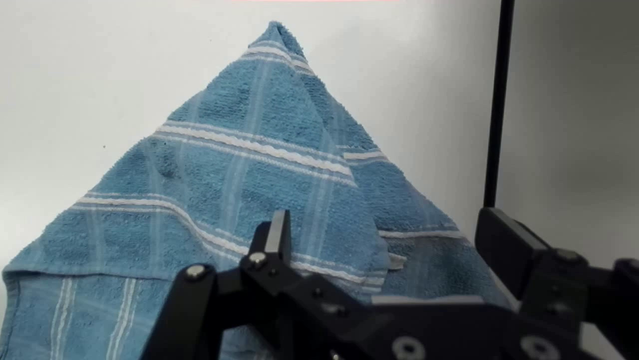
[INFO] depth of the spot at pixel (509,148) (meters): 0.221
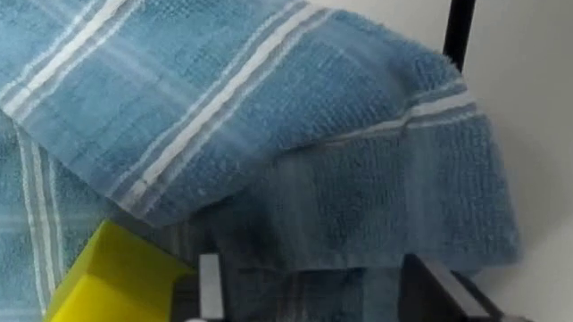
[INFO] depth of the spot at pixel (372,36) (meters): 0.245
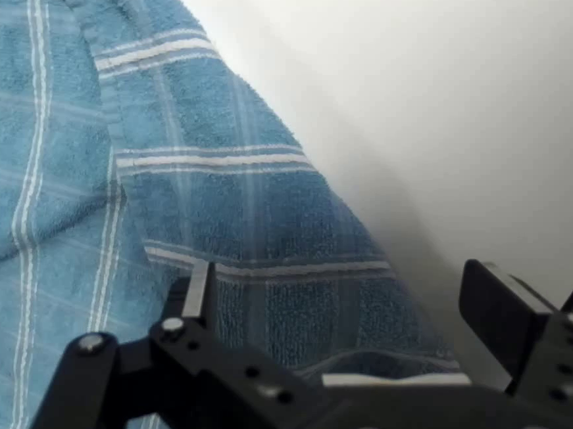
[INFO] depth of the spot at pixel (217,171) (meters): 0.237
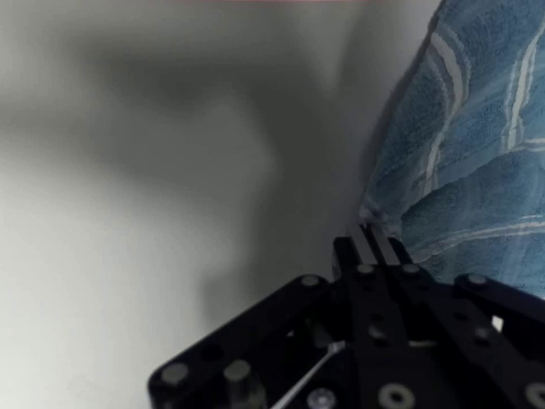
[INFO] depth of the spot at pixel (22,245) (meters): 0.123
